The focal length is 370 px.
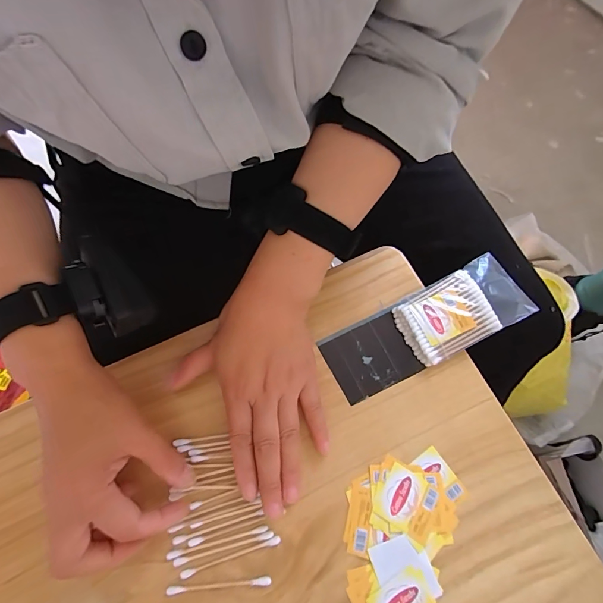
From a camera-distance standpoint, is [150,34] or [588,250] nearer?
[150,34]

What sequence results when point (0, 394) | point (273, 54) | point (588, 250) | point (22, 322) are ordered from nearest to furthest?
point (273, 54) < point (22, 322) < point (0, 394) < point (588, 250)

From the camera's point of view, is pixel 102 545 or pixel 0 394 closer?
pixel 102 545

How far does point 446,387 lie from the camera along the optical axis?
0.309m

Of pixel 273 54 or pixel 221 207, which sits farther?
pixel 221 207

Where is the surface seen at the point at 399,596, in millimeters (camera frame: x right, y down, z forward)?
(68, 205, 253)

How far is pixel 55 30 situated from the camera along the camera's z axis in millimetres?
143

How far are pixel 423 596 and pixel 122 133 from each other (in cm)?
34.6

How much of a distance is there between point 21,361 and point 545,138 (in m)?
1.408

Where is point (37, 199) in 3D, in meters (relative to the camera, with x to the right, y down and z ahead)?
(-0.186, -0.072, 0.264)

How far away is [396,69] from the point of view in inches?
8.90

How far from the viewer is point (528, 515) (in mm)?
273

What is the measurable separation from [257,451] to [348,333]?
12.2cm

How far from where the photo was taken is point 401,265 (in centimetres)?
35.3

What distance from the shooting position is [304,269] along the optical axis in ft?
0.869

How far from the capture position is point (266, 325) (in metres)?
0.271

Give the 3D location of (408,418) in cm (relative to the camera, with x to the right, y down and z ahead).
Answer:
(8.7, 9.6, 29.8)

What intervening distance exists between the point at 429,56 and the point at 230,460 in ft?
1.001

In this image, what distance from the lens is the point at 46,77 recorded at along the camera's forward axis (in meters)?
0.158

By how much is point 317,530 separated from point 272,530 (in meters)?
0.033

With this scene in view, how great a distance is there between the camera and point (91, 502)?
0.715 ft

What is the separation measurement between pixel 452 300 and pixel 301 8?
242 mm

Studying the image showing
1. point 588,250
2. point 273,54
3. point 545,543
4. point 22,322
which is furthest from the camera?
point 588,250
